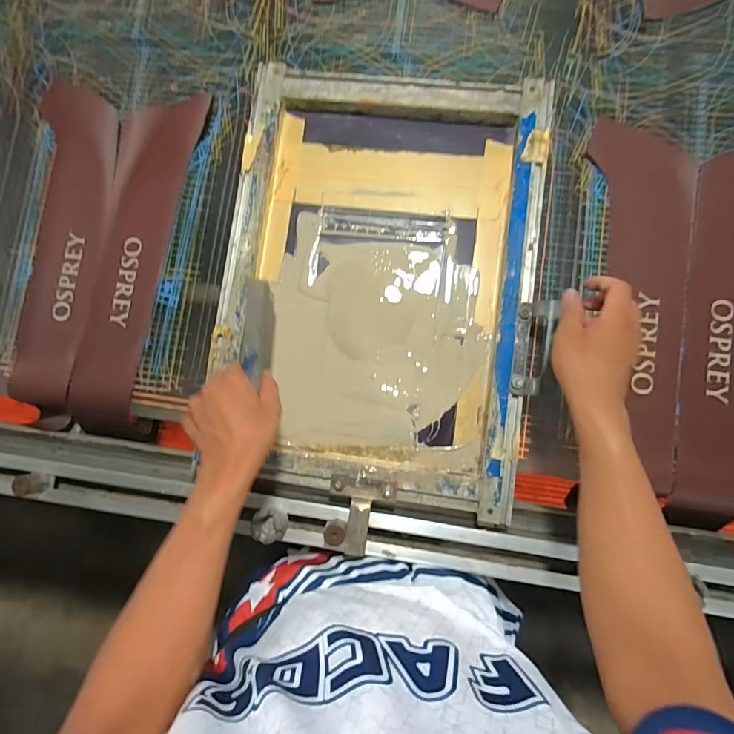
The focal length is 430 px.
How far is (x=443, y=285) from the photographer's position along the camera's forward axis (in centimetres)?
56.7

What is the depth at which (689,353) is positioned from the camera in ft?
1.76

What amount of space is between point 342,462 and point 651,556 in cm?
31.9

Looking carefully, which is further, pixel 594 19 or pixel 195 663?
pixel 594 19

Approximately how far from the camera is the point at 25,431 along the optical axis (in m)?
0.59

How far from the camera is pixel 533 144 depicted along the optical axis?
555 millimetres

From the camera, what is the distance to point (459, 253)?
57.1cm

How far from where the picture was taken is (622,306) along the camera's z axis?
0.41 meters

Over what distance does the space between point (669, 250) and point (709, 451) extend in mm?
254

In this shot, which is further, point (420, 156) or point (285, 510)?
point (420, 156)

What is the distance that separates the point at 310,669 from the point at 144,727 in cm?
12.1

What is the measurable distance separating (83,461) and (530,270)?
0.64 meters

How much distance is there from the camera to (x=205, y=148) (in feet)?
2.04

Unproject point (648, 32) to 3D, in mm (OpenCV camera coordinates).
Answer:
(385, -458, 592)

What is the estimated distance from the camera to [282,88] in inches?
23.43

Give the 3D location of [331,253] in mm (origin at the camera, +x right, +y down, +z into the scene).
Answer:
(-49, -153, 585)

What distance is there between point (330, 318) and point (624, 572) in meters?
0.41

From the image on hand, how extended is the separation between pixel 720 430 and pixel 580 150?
395 mm

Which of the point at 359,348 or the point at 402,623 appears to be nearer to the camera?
the point at 402,623

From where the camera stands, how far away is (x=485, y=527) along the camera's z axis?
1.669ft

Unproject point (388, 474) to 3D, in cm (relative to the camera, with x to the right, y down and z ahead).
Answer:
(2.6, 13.0, 52.0)

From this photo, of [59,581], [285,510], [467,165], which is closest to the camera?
[285,510]

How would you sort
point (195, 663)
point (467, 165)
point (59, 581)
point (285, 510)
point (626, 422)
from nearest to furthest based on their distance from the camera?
point (195, 663) → point (626, 422) → point (285, 510) → point (467, 165) → point (59, 581)
